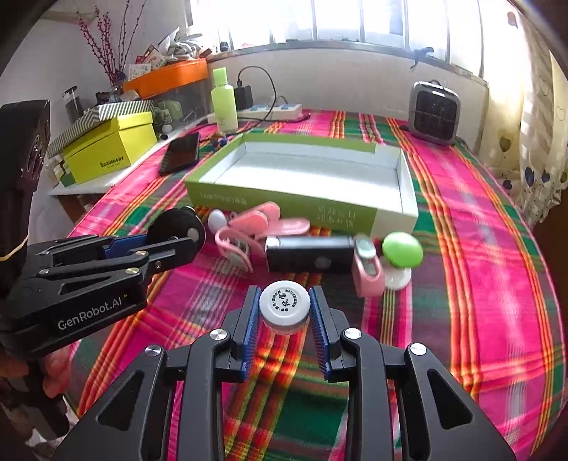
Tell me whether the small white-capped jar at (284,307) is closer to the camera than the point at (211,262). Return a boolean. true
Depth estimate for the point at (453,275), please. 5.9 in
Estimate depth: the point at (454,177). 10.3 in
